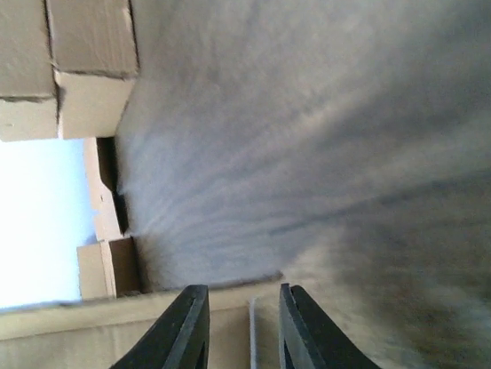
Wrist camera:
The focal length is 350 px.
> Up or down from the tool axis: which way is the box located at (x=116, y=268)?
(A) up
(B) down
(B) down
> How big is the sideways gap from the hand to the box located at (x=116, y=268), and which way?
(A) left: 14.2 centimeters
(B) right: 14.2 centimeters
(A) left: 14.2 centimeters
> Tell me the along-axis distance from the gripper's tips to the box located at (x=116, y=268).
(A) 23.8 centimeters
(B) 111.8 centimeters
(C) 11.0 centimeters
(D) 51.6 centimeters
(A) 23.8 centimeters
